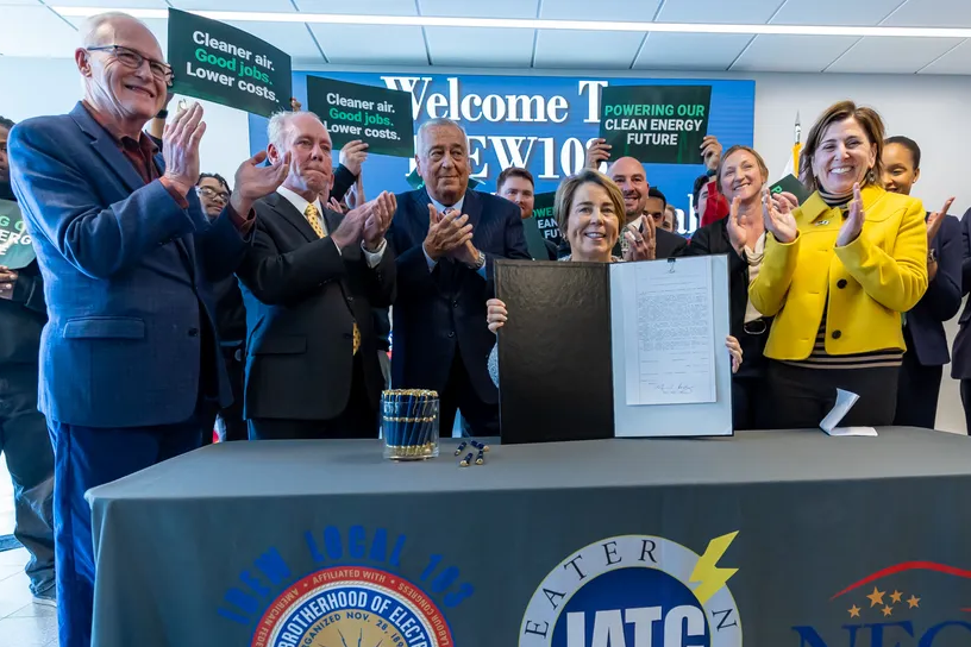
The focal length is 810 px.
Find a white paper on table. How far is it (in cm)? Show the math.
Pixel: (669, 333)
Edge pixels: (668, 262), (671, 403)
Size in pixels = √((671 - 668)² + (403 - 262)²) = 141 px
Physical size ≈ 28.9 cm
Depth = focal length · physical size / size in pixels = 810 · 28.9 / 141 = 166.0 cm
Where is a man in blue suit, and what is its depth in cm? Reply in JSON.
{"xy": [123, 293], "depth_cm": 172.1}
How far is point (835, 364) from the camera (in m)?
1.925
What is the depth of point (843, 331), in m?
1.905
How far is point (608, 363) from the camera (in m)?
1.679
